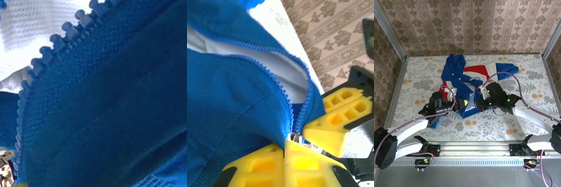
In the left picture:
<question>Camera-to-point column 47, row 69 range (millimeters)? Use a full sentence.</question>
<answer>The camera's distance to point column 47, row 69 comes out to 90 mm.</answer>
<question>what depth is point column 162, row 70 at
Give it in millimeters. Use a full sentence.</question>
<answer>The z-distance from the camera to point column 162, row 70 is 86 mm.</answer>
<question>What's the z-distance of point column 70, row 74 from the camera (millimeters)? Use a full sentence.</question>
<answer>Point column 70, row 74 appears at a camera distance of 88 mm.</answer>
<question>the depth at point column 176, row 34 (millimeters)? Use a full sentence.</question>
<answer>The estimated depth of point column 176, row 34 from the camera is 90 mm.</answer>
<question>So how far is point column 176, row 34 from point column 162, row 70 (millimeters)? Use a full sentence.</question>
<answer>The 3D distance between point column 176, row 34 and point column 162, row 70 comes to 11 mm.</answer>
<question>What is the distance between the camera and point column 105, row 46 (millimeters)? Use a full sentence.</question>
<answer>Looking through the camera, point column 105, row 46 is about 91 mm away.</answer>
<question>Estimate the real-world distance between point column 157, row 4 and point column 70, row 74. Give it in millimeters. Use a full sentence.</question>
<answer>Point column 70, row 74 lies at a distance from point column 157, row 4 of about 32 mm.</answer>
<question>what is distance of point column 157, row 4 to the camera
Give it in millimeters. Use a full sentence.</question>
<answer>From where the picture was taken, point column 157, row 4 is about 95 mm away.</answer>
